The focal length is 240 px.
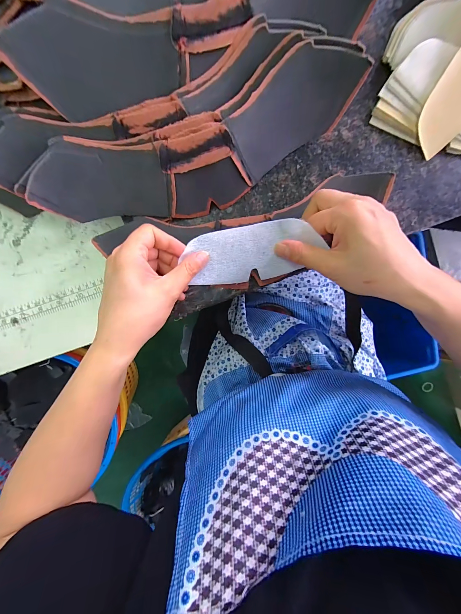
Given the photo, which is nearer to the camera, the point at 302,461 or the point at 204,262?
the point at 302,461

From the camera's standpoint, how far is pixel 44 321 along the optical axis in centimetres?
31.1

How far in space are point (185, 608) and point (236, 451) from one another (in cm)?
8.9

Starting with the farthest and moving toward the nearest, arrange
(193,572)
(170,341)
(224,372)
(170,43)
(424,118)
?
(170,341) → (224,372) → (424,118) → (170,43) → (193,572)

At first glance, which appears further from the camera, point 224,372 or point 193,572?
point 224,372

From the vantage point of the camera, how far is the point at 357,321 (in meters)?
0.372

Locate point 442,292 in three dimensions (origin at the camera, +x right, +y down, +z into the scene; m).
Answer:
(0.174, -0.012, 0.196)

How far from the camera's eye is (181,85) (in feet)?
0.682

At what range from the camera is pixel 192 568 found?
0.502ft

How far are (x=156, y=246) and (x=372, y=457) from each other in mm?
255

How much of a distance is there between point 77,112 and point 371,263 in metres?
0.285

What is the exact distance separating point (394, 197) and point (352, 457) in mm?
272

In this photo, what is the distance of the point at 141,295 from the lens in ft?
0.702

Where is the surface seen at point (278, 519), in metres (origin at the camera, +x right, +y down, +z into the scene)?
(0.033, 0.148, 0.165)

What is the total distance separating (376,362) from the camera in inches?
15.56

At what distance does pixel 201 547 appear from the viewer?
16.1cm

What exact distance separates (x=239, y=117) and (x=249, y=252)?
120mm

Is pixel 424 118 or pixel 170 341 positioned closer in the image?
pixel 424 118

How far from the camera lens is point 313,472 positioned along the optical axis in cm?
18.3

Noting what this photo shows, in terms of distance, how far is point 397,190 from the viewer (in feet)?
0.885

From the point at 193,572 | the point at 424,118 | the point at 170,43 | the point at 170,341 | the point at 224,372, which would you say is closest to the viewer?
the point at 193,572

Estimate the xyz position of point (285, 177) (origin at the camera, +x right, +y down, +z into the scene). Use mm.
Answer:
(61, -146, 267)

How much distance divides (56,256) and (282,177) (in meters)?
0.290
